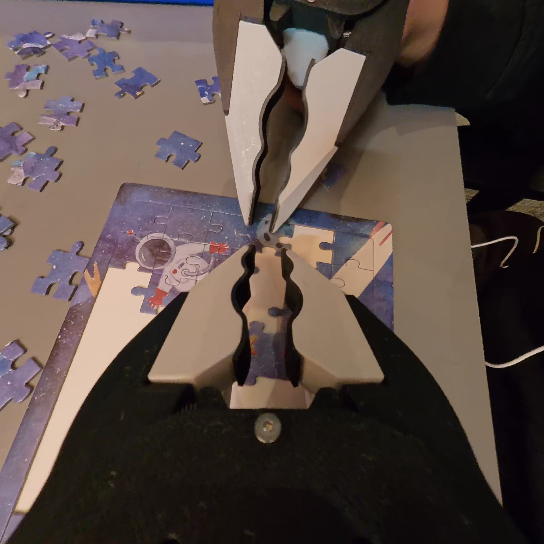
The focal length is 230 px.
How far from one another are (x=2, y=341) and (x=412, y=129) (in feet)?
1.161

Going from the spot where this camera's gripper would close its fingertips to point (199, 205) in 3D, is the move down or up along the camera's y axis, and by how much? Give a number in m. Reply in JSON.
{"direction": "up", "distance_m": 0.037}

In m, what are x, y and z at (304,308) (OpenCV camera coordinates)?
(0.012, 0.014, 0.088)

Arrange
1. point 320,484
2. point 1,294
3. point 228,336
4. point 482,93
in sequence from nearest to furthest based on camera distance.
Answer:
point 320,484 < point 228,336 < point 1,294 < point 482,93

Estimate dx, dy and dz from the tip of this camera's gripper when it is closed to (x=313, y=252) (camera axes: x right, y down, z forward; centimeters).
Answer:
(3.1, -0.1, 1.8)

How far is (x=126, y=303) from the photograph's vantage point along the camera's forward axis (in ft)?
0.502

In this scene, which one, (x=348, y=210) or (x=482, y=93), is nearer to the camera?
(x=348, y=210)

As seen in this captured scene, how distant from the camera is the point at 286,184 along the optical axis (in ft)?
0.454

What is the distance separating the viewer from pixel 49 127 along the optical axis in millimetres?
193

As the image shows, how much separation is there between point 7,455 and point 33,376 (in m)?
0.040

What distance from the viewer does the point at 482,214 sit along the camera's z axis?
301 millimetres

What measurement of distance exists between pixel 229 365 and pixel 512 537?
64 millimetres

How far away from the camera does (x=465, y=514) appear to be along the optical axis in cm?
3.9

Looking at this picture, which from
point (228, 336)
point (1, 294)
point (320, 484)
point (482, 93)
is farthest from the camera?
point (482, 93)

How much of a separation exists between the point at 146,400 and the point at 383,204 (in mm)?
198

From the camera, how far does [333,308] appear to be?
0.288ft

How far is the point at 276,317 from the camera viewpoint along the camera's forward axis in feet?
0.507

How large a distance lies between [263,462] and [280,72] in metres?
0.160

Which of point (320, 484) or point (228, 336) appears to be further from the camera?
point (228, 336)

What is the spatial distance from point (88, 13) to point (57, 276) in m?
0.292

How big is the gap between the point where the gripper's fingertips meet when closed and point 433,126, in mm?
205

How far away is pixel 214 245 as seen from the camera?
169 mm

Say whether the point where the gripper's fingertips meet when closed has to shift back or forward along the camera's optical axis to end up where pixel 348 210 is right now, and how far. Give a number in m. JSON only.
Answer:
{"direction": "forward", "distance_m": 0.030}

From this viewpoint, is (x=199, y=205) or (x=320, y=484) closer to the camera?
(x=320, y=484)

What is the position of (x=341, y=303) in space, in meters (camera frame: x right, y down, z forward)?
(0.028, 0.012, 0.090)

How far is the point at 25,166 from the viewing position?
18.0 cm

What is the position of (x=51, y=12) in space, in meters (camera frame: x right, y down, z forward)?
(-0.230, -0.269, 0.237)
